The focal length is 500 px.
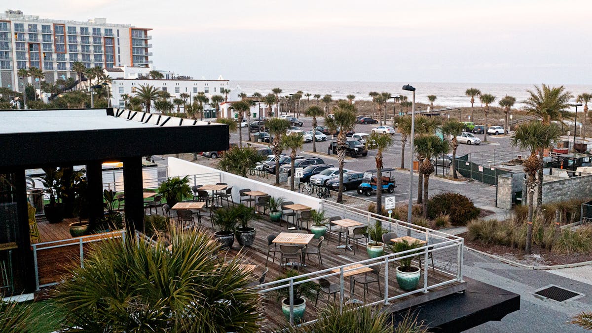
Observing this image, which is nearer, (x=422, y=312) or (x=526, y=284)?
(x=422, y=312)

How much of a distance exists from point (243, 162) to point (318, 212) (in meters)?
13.8

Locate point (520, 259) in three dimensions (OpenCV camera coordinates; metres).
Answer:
(9.04, 3.72, 20.03)

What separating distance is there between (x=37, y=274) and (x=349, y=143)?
40240 millimetres

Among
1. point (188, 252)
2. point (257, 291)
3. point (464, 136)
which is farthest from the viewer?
point (464, 136)

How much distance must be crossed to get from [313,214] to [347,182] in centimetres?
1799

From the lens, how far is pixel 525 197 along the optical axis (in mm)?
27000

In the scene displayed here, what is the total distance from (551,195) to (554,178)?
2.35 meters

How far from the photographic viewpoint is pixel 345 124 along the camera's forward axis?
96.0 ft

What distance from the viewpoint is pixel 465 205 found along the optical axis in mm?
25609

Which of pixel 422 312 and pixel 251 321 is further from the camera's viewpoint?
pixel 422 312

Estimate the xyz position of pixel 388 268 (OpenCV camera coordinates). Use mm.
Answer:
(2286, 2504, 12234)

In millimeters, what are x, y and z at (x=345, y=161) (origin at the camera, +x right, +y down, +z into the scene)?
(4527, -473, 45438)

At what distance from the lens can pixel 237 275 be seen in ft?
21.6

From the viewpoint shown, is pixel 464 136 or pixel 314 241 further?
pixel 464 136

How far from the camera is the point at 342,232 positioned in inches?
538

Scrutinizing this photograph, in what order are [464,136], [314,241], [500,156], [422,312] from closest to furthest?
[422,312], [314,241], [500,156], [464,136]

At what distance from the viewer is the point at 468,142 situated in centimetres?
5581

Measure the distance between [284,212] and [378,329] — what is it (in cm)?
971

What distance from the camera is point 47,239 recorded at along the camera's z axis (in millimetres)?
11797

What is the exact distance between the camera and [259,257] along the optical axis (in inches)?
495

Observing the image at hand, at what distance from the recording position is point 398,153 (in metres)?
49.1

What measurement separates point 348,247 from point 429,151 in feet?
47.9
